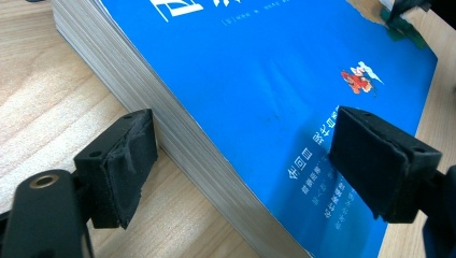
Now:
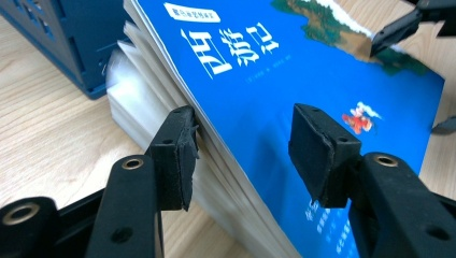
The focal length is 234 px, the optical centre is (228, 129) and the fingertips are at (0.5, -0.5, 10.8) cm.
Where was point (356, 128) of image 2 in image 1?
[355, 87]
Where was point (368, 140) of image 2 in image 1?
[367, 101]
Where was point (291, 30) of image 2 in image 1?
out of view
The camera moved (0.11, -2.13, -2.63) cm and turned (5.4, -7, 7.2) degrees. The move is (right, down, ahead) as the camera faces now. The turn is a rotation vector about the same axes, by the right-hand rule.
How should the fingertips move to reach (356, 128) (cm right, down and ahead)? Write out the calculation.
Match in image 1: (355, 87)
Lens distortion: small
Corrected for the turn = (355, 87) rotated by (-5.4, 7, -7.2) degrees = (387, 89)
Shift in y = 89 - 128 = -39 px
Pixels from centre = 89 - 129 = -40 px
Depth = (focal length · move down - pixels from centre · move ahead) / shift = (234 · (-2.13) - (-40) · (-2.63)) / (-39) = (-498.42 - 105.2) / (-39) = -603.62 / (-39) = 15.5 cm
Right of the camera = (x - centre x) · depth / focal length = (356 - 228) · 15.5 / 234 = 8.5 cm
Down from the camera = (y - centre y) · depth / focal length = (128 - 129) · 15.5 / 234 = -0.1 cm
Offset = (right, down, depth) - fingertips = (8.5, -0.1, 15.5) - (0.5, -0.5, 10.8) = (8.0, 0.4, 4.7) cm
Is that point where the fingertips would close? no
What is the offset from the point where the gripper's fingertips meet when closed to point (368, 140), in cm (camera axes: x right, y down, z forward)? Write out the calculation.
Match in image 1: (367, 101)
Lens distortion: small
Corrected for the turn = (367, 101) rotated by (-5.4, 7, -7.2) degrees = (403, 101)
Shift in y = 101 - 140 = -39 px
Pixels from centre = 101 - 129 = -28 px
Depth = (focal length · move down - pixels from centre · move ahead) / shift = (234 · (-2.13) - (-28) · (-2.63)) / (-39) = (-498.42 - 73.64) / (-39) = -572.06 / (-39) = 14.7 cm
Right of the camera = (x - centre x) · depth / focal length = (368 - 228) · 14.7 / 234 = 8.8 cm
Down from the camera = (y - centre y) · depth / focal length = (140 - 129) · 14.7 / 234 = 0.7 cm
Offset = (right, down, depth) - fingertips = (8.8, 0.7, 14.7) - (0.5, -0.5, 10.8) = (8.3, 1.2, 3.9) cm
Is that point where the fingertips would close? no
